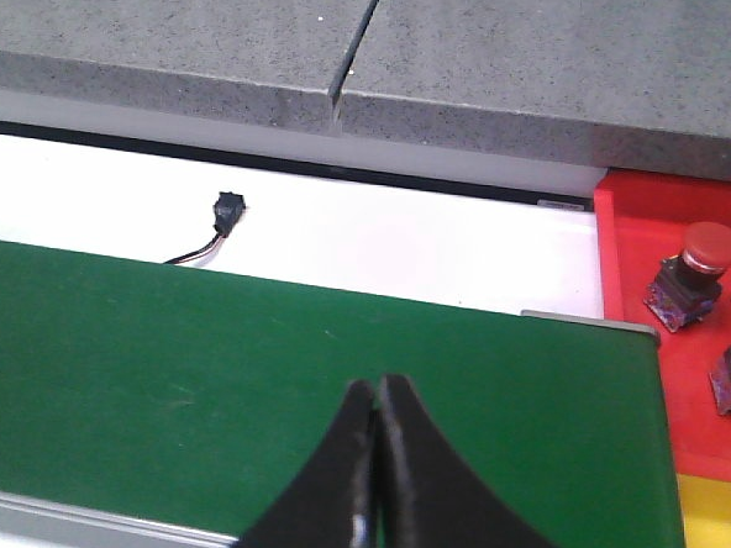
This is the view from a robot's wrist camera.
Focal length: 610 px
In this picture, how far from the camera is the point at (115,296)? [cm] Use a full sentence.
Measured from the camera, the point at (115,296) is 36.2 centimeters away.
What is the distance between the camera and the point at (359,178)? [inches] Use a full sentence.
The point at (359,178) lies at roughly 21.2 inches from the camera.
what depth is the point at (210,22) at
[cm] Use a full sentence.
The range from the camera to the point at (210,22) is 52.9 centimeters.
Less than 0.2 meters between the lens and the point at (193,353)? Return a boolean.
false
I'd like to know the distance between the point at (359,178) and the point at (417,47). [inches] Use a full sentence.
From the point at (359,178) to the point at (417,47) it is 4.7 inches.
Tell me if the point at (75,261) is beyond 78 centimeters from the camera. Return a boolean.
false
